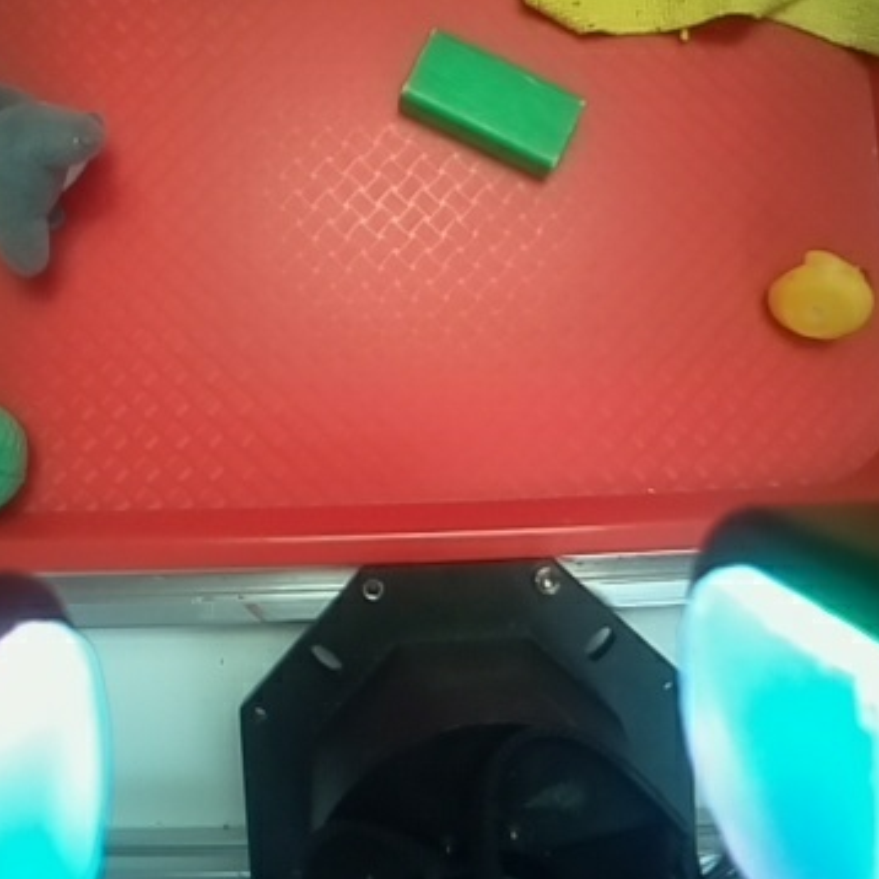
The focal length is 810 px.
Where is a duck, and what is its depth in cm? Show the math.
Position in the image: (821, 295)
Opposite edges: (787, 329), (861, 268)
Span in pixels = √((861 − 787)² + (329 − 268)²) = 96 px
Actual span ≈ 3.3 cm
Distance from the camera = focal length × actual span / span in pixels = 810 × 3.3 / 96 = 27.8 cm
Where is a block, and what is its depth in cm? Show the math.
Position in the image: (492, 106)
Opposite edges: (413, 66), (568, 141)
Span in pixels = √((568 − 413)² + (141 − 66)²) = 172 px
Actual span ≈ 6.3 cm
Distance from the camera = focal length × actual span / span in pixels = 810 × 6.3 / 172 = 29.7 cm
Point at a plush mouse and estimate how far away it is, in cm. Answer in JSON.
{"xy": [23, 163], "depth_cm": 26.4}
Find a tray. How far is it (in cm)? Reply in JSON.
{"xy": [391, 514], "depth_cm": 29.0}
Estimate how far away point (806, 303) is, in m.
0.286
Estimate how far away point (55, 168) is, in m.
0.272
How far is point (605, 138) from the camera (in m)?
0.310
